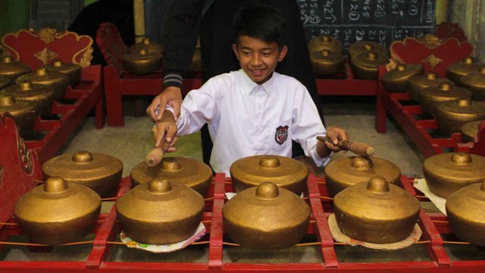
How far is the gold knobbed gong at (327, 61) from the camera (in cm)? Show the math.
Endpoints: (310, 60), (345, 60)
True size ≈ 23.5 cm
Size in the image = 345 - 310 = 35 px
Focal length ≈ 720 px
Depth = focal length × true size / size in the image = 720 × 23.5 / 35 = 483.4 cm
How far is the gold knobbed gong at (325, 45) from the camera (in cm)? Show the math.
Endpoints: (307, 43), (342, 44)
True size ≈ 25.4 cm
Size in the image = √((342 - 307)² + (44 - 43)²) = 35 px
Depth = focal length × true size / size in the image = 720 × 25.4 / 35 = 522.5 cm
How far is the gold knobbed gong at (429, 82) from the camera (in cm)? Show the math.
Endpoints: (411, 99), (448, 79)
True size ≈ 24.5 cm
Size in the image = √((448 - 411)² + (99 - 79)²) = 42 px
Depth = focal length × true size / size in the image = 720 × 24.5 / 42 = 420.0 cm
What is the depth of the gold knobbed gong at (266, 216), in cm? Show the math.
Endpoints: (222, 214), (311, 214)
True size ≈ 25.0 cm
Size in the image = 311 - 222 = 89 px
Depth = focal length × true size / size in the image = 720 × 25.0 / 89 = 202.2 cm
